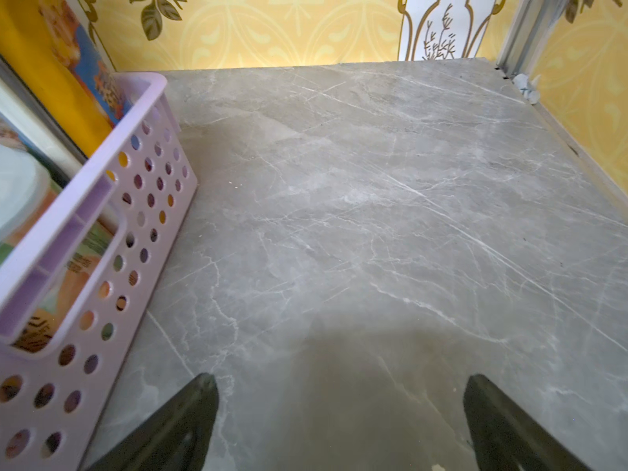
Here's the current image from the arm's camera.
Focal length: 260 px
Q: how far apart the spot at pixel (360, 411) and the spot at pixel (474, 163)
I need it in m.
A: 0.223 m
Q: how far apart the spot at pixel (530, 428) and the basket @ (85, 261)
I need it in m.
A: 0.182 m
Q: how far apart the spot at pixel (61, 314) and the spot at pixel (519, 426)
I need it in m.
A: 0.173 m
